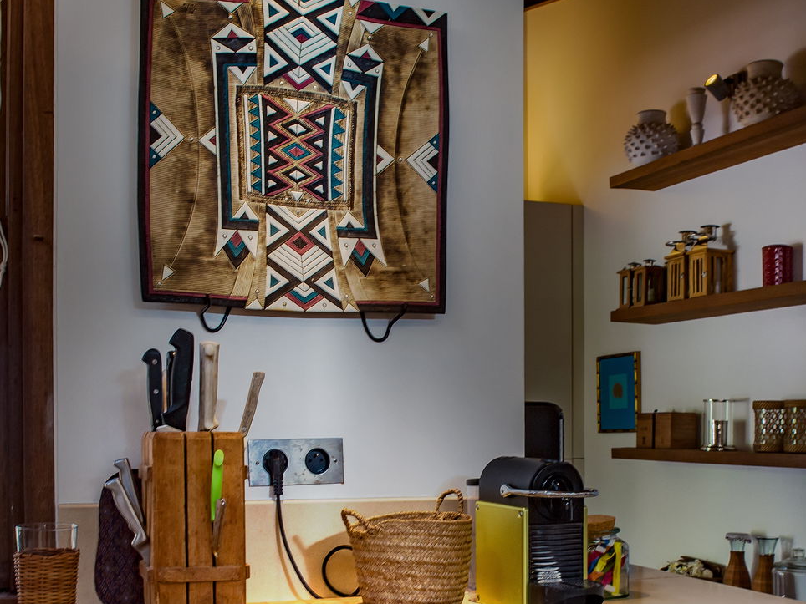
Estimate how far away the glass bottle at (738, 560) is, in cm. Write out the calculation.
Opposite edges: (741, 532), (737, 587)
Actual span across the view ≈ 21.3 cm
Apparent span = √((741 − 737)² + (587 − 532)²) = 55 px
Focal length ≈ 1050 px
Depth = focal length × actual span / apparent span = 1050 × 21.3 / 55 = 406.6 cm
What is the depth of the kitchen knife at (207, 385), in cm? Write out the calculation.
Opposite edges: (209, 341), (208, 430)
Actual span across the view ≈ 14.9 cm
Apparent span = √((209 − 208)² + (430 − 341)²) = 89 px
Depth = focal length × actual span / apparent span = 1050 × 14.9 / 89 = 175.8 cm
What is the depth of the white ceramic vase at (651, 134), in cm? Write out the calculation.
Opposite edges: (623, 150), (676, 129)
Actual span across the view ≈ 24.1 cm
Apparent span = √((676 − 623)² + (150 − 129)²) = 57 px
Depth = focal length × actual span / apparent span = 1050 × 24.1 / 57 = 443.9 cm
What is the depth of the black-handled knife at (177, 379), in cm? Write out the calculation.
Opposite edges: (183, 329), (176, 428)
Actual span across the view ≈ 16.8 cm
Apparent span = √((183 − 176)² + (428 − 329)²) = 99 px
Depth = focal length × actual span / apparent span = 1050 × 16.8 / 99 = 178.2 cm
